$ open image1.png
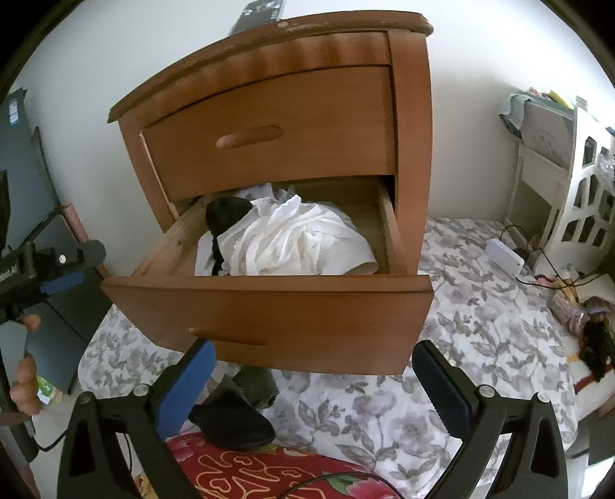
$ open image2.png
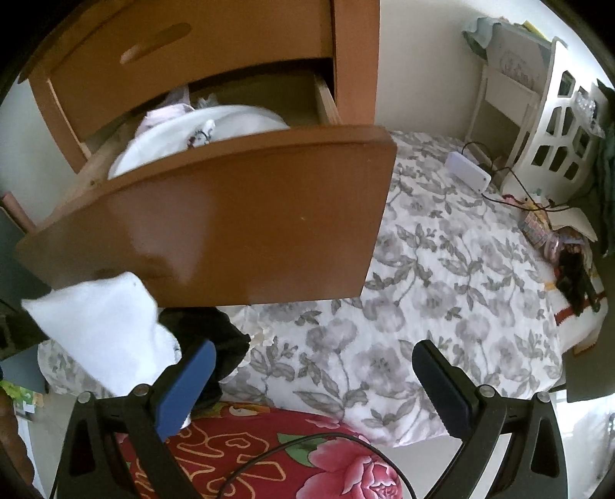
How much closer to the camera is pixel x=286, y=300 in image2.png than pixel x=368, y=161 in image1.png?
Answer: 7.9 centimetres
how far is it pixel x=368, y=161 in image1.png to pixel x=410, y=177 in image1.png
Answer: about 5.9 centimetres
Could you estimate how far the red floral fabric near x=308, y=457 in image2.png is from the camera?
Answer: about 14.7 centimetres
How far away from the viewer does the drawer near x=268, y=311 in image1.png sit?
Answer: about 18.4 centimetres
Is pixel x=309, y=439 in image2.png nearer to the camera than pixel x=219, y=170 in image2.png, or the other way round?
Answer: pixel x=219, y=170 in image2.png
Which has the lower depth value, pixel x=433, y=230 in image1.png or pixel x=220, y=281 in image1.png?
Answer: pixel x=220, y=281 in image1.png
